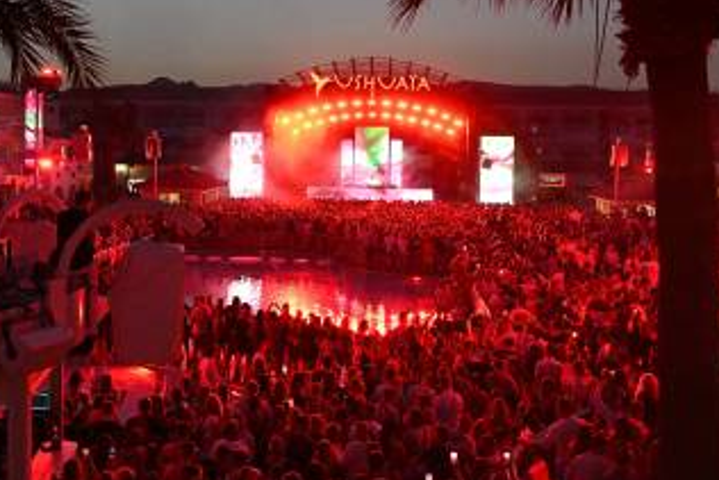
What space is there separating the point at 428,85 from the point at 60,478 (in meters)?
49.4

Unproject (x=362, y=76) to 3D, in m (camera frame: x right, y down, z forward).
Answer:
(0.14, -7.35, 55.85)

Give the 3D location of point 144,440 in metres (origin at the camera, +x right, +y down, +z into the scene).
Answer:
(-1.72, 1.60, 9.87)

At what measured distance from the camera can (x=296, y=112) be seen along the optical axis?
56373 mm

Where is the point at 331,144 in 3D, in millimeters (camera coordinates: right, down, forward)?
(-1320, -4404, 57276)

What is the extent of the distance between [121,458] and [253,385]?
233cm

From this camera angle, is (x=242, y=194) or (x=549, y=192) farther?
(x=549, y=192)

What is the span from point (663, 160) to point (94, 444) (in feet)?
17.5

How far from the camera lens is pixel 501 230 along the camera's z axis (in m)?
33.6

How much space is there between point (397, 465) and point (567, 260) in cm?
1694

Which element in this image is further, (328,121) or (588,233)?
(328,121)

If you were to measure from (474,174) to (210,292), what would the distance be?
3076 cm

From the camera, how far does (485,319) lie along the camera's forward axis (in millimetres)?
16976

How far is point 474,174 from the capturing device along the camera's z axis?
56.7 meters

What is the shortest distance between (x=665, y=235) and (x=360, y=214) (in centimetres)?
3380

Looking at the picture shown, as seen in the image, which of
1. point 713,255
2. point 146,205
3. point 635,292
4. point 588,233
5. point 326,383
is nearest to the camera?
point 713,255

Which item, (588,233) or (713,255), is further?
(588,233)

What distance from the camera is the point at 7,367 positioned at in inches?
272

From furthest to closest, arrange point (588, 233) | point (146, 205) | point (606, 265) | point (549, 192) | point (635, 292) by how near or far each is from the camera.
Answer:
1. point (549, 192)
2. point (588, 233)
3. point (606, 265)
4. point (635, 292)
5. point (146, 205)

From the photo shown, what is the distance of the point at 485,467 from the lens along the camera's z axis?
349 inches

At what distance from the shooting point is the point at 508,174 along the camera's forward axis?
180 ft

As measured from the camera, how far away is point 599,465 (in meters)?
7.58

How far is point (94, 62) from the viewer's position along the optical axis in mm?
8525
